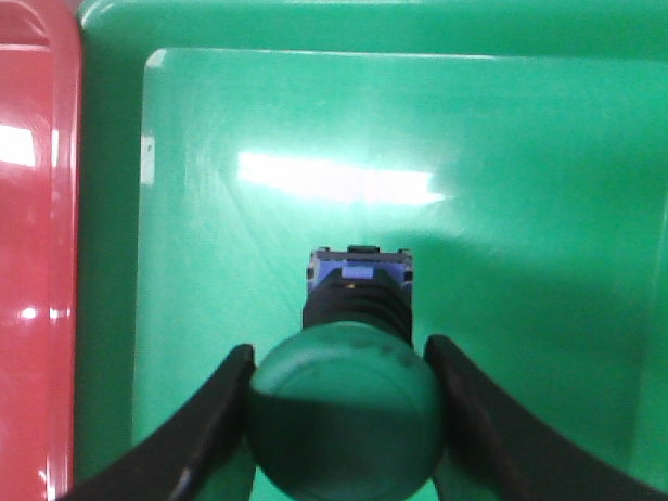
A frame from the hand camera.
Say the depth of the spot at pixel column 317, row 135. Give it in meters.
0.221 meters
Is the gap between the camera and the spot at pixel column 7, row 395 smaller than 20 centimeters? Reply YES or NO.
NO
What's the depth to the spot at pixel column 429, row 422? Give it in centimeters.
8.8 centimeters
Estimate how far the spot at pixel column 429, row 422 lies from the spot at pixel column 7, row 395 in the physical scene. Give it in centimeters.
25.9 centimeters
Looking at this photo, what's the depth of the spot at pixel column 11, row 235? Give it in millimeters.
262 millimeters
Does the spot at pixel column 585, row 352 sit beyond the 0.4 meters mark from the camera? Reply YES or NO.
NO
